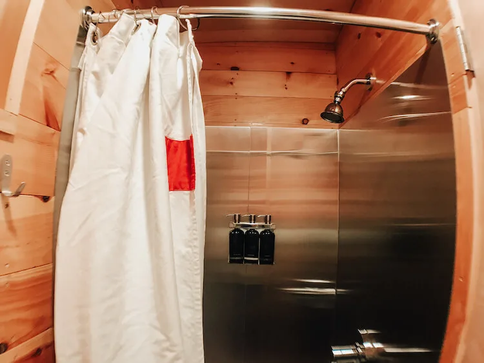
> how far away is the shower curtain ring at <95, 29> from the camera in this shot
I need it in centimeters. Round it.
That's 84 cm.
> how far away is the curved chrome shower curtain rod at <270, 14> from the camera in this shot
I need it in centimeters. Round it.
That's 81 cm.
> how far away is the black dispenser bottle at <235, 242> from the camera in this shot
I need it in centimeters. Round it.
That's 133 cm.
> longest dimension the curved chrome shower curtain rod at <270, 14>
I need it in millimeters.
I'd put the curved chrome shower curtain rod at <270, 14> at 841 mm.
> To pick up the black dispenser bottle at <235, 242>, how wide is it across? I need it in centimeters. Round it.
About 6 cm across.
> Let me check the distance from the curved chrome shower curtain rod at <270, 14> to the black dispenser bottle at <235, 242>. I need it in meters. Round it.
Straight line: 0.82 m.
